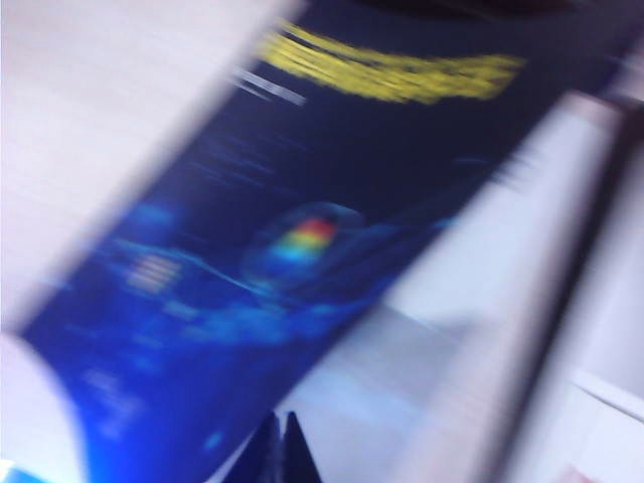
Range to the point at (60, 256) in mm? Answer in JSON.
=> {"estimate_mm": 249}
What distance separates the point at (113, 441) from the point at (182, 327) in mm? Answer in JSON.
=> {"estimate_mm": 62}
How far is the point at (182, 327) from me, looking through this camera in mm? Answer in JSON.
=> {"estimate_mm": 232}
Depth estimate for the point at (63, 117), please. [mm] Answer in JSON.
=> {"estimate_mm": 283}
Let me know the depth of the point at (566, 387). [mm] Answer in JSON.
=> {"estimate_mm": 230}
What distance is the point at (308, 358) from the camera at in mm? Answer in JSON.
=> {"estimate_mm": 232}
